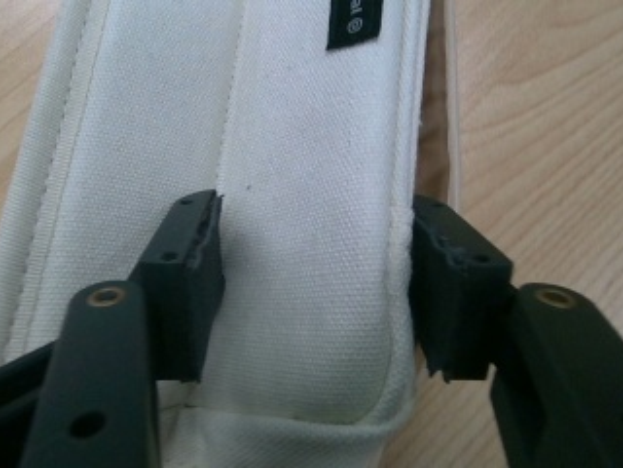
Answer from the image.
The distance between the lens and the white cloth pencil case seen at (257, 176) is 109 millimeters.
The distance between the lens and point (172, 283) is 74 millimeters.
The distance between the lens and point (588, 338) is 66 millimeters.
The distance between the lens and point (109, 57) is 110 millimeters.
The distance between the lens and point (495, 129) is 137 millimeters.
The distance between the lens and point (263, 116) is 114 millimeters.
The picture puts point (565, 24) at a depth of 148 millimeters.
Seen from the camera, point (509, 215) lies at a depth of 129 millimeters.
